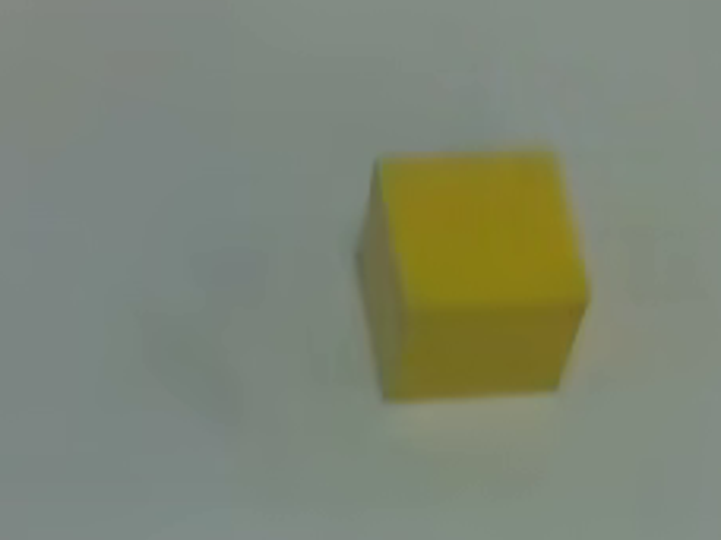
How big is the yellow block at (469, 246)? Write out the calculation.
Actual span ≈ 5.2 cm
Opposite edges: (464, 155), (479, 394)
Span in the image = sqrt((479 - 464)^2 + (394 - 155)^2) = 239 px
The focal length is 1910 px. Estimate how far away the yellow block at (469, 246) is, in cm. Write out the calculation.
Distance from the camera = focal length * actual span / span in the image = 1910 * 5.2 / 239 = 41.6 cm
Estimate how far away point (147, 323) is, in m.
0.420
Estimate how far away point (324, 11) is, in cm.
48.3
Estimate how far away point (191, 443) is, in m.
0.404
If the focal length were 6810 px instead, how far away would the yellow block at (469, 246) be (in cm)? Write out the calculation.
Distance from the camera = focal length * actual span / span in the image = 6810 * 5.2 / 239 = 148.2 cm
